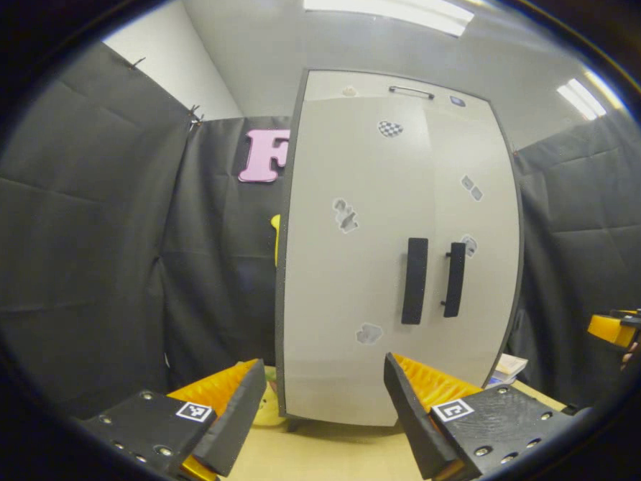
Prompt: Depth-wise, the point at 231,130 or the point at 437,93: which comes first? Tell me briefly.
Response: The point at 437,93, it seems.

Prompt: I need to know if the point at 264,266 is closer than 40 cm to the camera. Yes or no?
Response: No.

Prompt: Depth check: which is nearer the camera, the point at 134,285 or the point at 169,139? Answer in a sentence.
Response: The closer one is the point at 134,285.

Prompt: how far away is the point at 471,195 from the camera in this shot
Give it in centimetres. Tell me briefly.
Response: 38.3 cm, roughly.

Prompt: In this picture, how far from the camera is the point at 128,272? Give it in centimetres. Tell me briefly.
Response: 67.2 cm from the camera.

